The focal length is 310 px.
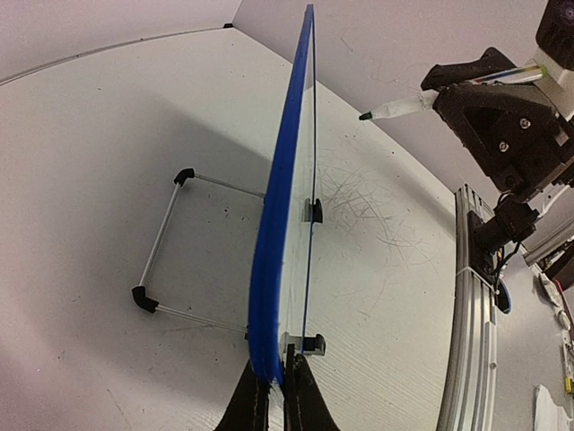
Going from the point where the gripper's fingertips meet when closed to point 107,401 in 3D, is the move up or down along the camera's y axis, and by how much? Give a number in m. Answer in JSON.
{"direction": "down", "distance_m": 0.088}

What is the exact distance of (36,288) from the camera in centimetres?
18.8

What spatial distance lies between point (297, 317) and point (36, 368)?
0.235 metres

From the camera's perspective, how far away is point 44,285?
0.193 m

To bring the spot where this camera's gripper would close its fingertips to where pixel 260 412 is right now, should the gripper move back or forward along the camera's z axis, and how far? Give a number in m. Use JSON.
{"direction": "back", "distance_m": 0.034}

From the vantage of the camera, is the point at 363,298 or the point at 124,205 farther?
the point at 363,298

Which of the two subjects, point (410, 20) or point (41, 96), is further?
point (410, 20)

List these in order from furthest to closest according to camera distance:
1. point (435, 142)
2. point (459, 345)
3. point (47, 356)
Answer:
point (435, 142) → point (459, 345) → point (47, 356)

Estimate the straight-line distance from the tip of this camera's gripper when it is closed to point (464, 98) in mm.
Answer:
149

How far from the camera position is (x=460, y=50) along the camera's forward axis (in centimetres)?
52.5

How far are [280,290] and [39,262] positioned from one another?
247 mm

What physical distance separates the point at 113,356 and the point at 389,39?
2.425 ft

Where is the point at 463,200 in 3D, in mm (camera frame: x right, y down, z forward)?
(440, -22, 642)

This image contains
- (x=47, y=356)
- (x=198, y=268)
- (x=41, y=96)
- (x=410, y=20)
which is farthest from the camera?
(x=410, y=20)

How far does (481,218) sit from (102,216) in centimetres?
74.4

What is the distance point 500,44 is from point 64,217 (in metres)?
0.804

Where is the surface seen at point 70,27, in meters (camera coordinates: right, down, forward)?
(-0.338, -0.295, 0.352)

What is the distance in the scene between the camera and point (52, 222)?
227 mm

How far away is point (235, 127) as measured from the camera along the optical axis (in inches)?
16.87

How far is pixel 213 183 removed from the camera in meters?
0.344

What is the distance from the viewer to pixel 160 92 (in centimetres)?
40.5

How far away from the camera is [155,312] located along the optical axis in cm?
22.9

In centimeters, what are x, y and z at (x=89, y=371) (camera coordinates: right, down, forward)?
(-14.2, 12.0, 17.5)

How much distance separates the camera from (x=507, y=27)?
44.5cm

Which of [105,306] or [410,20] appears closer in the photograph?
[105,306]

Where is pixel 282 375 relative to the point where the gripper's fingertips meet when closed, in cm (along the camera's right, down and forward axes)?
(0.0, -0.9, -2.2)

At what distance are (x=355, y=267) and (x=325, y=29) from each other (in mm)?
575
